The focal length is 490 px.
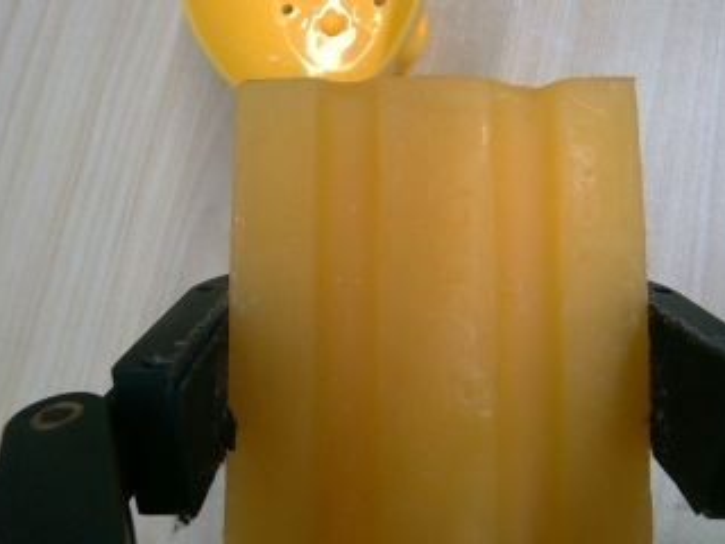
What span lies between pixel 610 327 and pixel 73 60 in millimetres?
231

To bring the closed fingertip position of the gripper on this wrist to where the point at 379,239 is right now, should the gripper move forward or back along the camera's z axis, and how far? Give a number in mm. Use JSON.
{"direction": "back", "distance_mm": 37}

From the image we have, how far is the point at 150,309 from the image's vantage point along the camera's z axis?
193 millimetres

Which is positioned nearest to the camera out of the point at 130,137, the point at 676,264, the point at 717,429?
the point at 717,429

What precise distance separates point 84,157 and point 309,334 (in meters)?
0.175

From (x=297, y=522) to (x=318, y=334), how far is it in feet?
0.096

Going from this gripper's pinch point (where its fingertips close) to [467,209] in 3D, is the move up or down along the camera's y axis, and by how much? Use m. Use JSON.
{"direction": "up", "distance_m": 0.017}

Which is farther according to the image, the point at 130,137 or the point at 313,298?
the point at 130,137

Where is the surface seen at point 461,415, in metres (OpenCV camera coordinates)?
(0.015, 0.022, 0.073)

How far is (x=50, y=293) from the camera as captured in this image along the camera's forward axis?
0.661 feet

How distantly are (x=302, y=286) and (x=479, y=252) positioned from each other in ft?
0.091

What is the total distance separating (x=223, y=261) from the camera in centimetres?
18.9

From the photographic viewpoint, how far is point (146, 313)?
193 millimetres

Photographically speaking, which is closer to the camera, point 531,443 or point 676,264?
point 531,443

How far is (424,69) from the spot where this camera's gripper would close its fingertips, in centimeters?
10.9

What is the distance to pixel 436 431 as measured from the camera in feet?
0.242

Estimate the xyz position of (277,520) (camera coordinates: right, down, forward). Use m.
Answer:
(-0.013, 0.039, 0.077)

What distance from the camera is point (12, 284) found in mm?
205

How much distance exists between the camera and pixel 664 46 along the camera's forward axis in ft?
0.552

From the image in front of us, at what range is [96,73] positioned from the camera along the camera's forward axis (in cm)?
20.8

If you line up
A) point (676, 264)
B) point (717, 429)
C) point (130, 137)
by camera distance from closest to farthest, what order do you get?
point (717, 429), point (676, 264), point (130, 137)

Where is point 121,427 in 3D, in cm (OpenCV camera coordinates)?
(-3.3, 2.1, 6.8)

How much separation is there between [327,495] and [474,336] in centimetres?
3.3

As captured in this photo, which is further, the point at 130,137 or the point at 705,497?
the point at 130,137

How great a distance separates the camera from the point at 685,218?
16.1cm

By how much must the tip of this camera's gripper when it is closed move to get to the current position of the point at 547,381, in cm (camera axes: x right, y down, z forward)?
(1.4, 0.9, -3.8)

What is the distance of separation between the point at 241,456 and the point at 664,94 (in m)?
0.178
